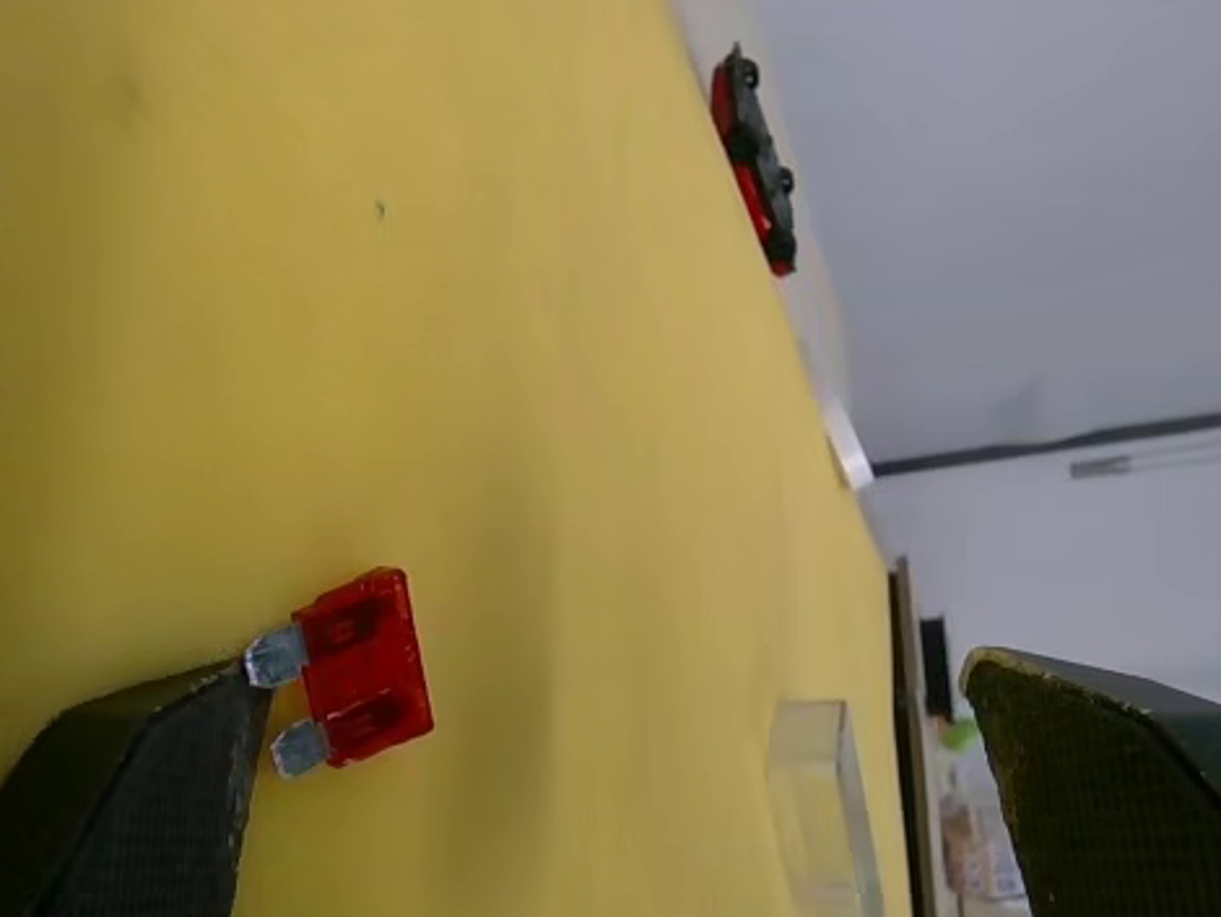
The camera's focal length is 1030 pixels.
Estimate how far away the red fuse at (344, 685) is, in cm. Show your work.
Real span ≈ 1.7 cm
Endpoints: (317, 599), (368, 758)
Span in the image = sqrt((368 - 317)^2 + (758 - 599)^2) = 167 px
Distance = focal length * real span / span in the image = 1030 * 1.7 / 167 = 10.5 cm
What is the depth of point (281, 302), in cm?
11.2
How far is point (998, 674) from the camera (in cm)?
9.5
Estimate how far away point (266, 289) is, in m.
0.109
